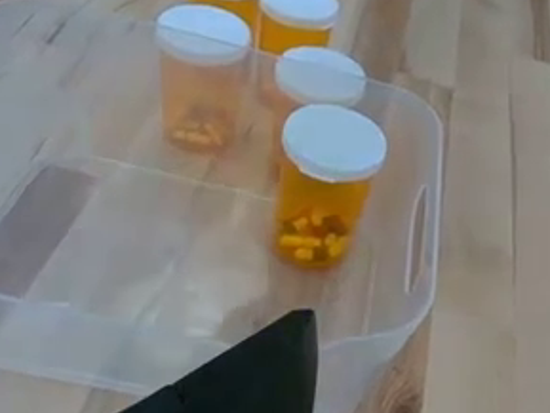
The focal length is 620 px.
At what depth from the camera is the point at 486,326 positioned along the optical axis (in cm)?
28.7

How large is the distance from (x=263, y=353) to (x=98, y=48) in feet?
0.941

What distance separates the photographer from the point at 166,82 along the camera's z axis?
330 millimetres

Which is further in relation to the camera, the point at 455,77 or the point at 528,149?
the point at 455,77

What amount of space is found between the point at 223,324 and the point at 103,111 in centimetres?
15.6

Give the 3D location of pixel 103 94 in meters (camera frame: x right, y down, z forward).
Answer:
(-0.094, -0.063, 0.379)

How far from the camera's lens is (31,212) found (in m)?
0.313

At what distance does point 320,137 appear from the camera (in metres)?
0.265

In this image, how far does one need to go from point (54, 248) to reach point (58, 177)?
4.5cm

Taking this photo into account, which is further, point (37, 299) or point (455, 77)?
point (455, 77)

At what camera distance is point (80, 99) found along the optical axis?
375 mm

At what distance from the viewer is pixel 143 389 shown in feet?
0.822

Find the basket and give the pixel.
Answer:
(425, 166)

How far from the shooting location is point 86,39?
0.332m

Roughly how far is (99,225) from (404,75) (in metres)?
0.238

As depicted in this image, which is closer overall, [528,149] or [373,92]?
[373,92]

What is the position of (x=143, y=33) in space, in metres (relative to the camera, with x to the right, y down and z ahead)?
(-0.061, -0.084, 0.323)

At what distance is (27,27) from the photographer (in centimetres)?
31.1
